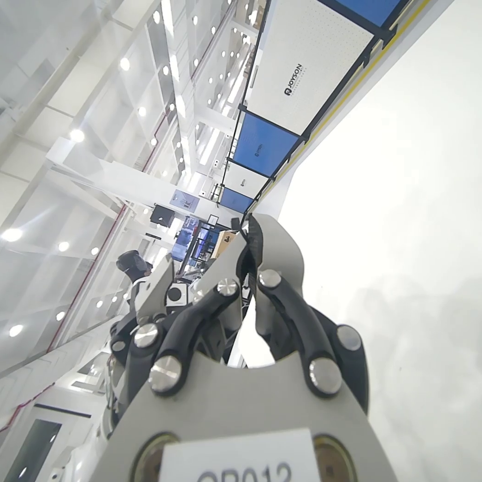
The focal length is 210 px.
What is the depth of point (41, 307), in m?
4.20
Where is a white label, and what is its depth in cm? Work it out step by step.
Location: (268, 458)
Endpoints: (162, 457), (314, 457)
Size in the image = 314 − 162 = 152 px
True size ≈ 3.2 cm
Depth = focal length × true size / size in the image = 210 × 3.2 / 152 = 4.4 cm
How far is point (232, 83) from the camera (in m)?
5.68
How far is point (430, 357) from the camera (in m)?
0.15
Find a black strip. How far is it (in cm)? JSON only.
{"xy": [41, 406], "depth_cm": 418.3}
